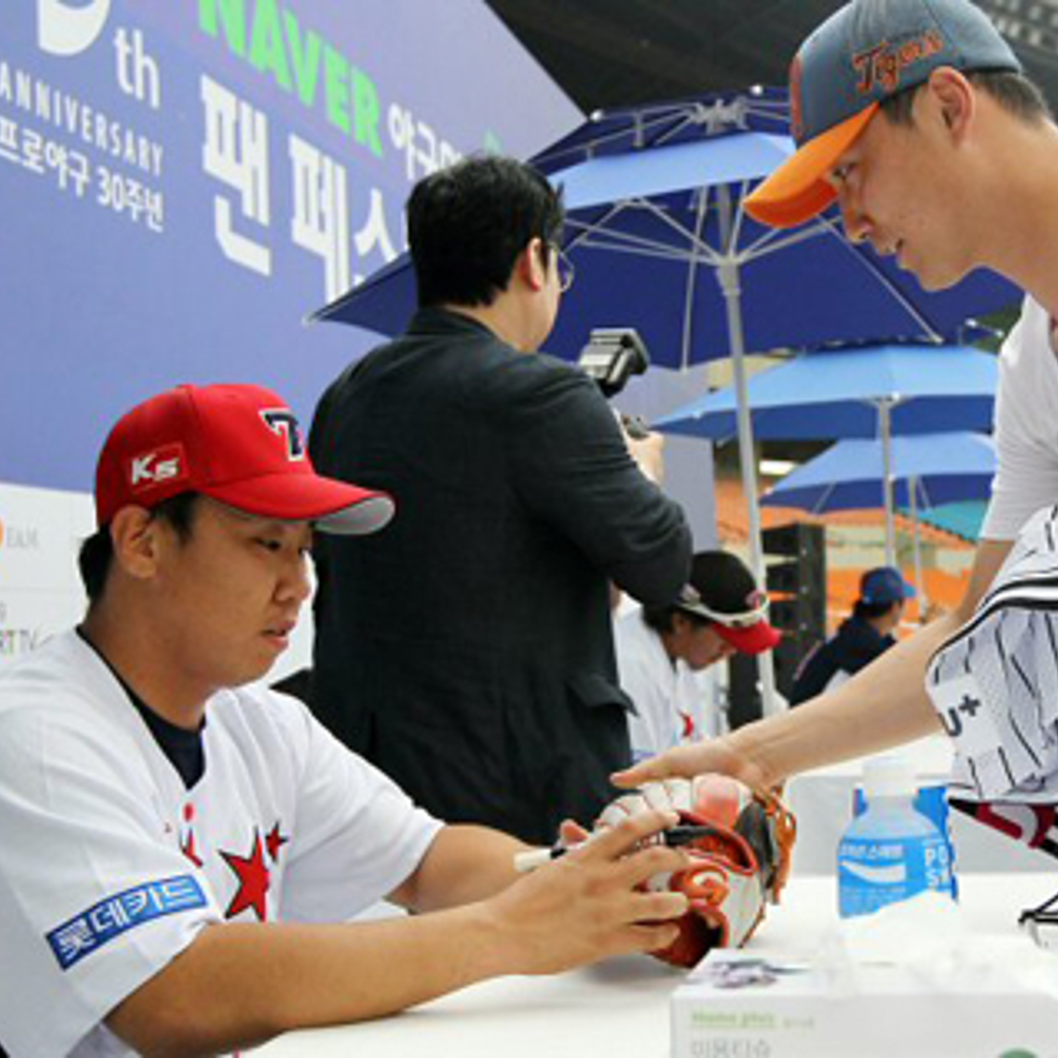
Q1. I'm curious how wide the man in dark suit at (485, 529) is.
A1. 45 centimetres

Q2. What is the real-world size of the red baseball cap at (227, 462) at its longest?
A2. 30 centimetres

Q3. Distance, the man in dark suit at (485, 529) to the camera at (615, 366)?
A3. 81 centimetres

Q4. Can you see whether the red baseball cap at (227, 462) or the man in dark suit at (485, 529) is farther from the camera?
A4. The man in dark suit

Q5. Length of the straight line joining the red baseball cap at (227, 462) and the plastic water bottle at (890, 844)?
A5. 79 centimetres

